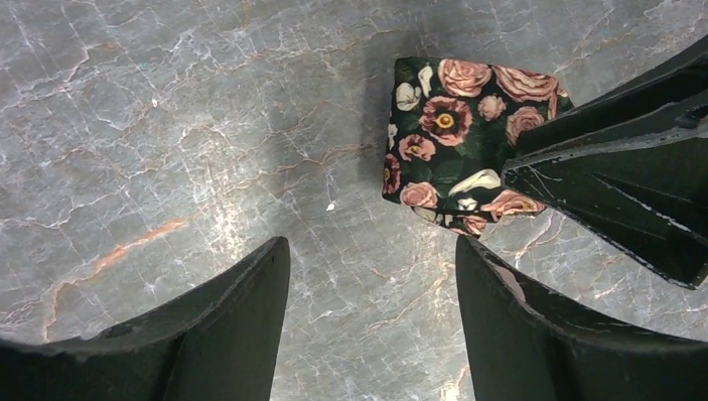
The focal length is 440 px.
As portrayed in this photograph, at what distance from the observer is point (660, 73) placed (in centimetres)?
14.8

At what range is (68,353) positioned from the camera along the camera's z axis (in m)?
0.043

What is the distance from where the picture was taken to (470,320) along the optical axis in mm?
122

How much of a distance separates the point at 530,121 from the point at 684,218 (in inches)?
2.96

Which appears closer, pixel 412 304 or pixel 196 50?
pixel 196 50

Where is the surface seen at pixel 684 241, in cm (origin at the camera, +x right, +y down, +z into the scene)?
(11.3, 1.4, 14.2)

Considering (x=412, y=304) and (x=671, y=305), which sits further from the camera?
(x=671, y=305)

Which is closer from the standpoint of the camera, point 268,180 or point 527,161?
point 527,161

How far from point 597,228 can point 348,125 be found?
0.135 metres

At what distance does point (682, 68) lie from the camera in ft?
0.458

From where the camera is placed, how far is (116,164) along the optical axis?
23.1 cm

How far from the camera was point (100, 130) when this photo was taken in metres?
0.226

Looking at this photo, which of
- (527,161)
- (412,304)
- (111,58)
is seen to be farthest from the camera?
(412,304)

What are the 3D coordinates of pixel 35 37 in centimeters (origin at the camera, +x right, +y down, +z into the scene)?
(-15.3, -7.9, 21.4)

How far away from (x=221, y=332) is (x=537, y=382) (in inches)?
2.27

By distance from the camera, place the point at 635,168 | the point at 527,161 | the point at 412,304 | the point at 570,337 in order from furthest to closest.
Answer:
the point at 412,304 → the point at 527,161 → the point at 635,168 → the point at 570,337

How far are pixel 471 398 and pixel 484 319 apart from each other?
0.213 metres

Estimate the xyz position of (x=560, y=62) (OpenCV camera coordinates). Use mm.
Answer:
(123, -82, 250)

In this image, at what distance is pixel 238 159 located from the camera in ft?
0.780

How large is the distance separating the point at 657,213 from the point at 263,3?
201 millimetres

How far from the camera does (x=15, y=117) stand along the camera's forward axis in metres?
0.220

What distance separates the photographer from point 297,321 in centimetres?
26.1

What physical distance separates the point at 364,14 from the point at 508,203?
0.125 m
